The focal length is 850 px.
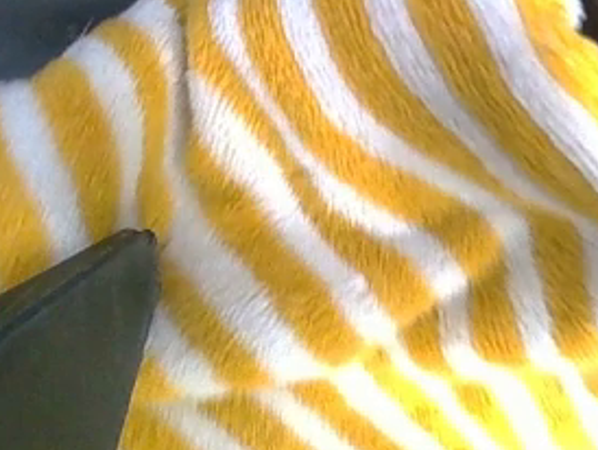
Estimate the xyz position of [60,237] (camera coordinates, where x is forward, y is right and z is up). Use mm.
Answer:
(138, -36, -1)

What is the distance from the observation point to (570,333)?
15.9cm

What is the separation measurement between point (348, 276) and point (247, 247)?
0.02 m

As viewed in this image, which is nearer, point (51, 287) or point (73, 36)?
point (51, 287)

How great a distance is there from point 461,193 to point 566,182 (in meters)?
0.02

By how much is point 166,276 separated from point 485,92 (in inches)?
2.60

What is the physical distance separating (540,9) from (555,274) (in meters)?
0.05

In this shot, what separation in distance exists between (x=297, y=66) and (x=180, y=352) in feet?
0.18

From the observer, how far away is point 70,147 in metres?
0.14

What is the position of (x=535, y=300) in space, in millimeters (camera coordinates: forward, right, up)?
(160, 45, -14)

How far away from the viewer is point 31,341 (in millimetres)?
109

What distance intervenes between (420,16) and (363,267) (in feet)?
0.17

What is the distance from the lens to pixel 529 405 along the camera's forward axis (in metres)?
0.19

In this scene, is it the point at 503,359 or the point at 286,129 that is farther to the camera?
the point at 503,359

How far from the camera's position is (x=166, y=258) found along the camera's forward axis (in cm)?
15.7

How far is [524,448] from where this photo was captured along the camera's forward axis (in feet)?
0.66

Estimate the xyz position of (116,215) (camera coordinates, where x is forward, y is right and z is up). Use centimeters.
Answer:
(14.6, -3.0, 0.2)

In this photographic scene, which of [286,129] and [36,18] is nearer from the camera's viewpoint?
[286,129]

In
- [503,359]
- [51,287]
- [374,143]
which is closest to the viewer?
[51,287]

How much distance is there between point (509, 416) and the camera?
193mm

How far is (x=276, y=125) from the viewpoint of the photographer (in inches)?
5.99

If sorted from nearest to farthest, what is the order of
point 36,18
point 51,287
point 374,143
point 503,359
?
point 51,287
point 374,143
point 503,359
point 36,18

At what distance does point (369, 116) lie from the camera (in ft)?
0.46
